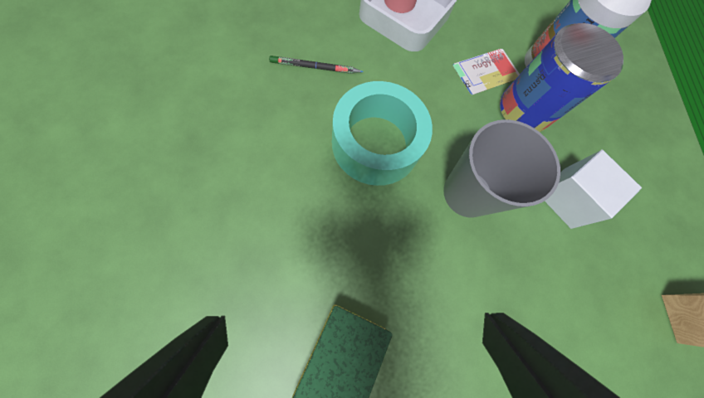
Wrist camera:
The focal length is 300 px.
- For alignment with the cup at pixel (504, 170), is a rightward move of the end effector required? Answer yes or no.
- Yes
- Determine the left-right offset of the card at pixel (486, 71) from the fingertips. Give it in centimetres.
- Around 18.8 cm to the right.
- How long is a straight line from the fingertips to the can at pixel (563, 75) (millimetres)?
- Close to 345 mm.
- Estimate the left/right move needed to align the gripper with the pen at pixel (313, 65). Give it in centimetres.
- Looks like 5.2 cm to the left.
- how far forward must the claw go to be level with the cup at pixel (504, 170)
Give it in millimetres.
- Approximately 252 mm.
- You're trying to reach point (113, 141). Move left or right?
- Left.
